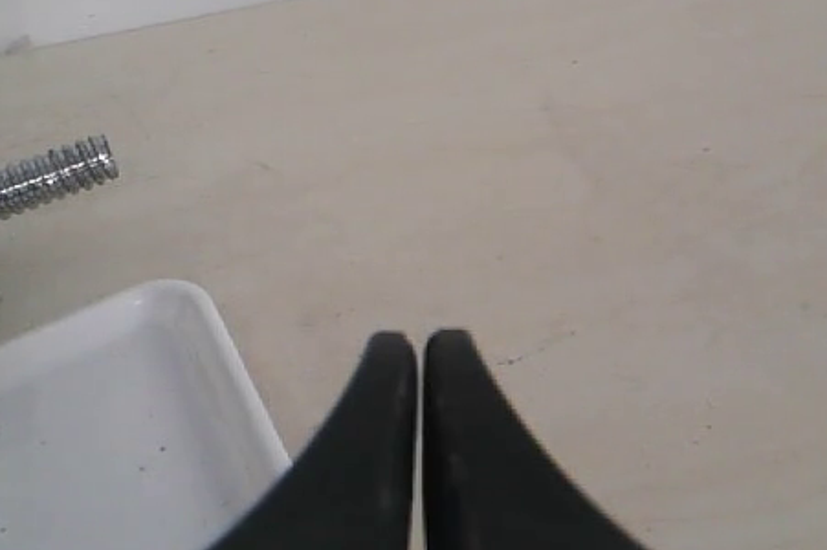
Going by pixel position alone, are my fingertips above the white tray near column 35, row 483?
Yes.

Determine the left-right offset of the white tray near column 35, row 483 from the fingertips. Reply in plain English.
It's 14 cm left.

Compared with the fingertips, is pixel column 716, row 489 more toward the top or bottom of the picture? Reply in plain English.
Pixel column 716, row 489 is nearer the bottom of the picture than the fingertips.

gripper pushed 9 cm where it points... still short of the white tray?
Yes

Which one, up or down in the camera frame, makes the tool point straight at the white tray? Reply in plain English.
Head down to aim at the white tray.

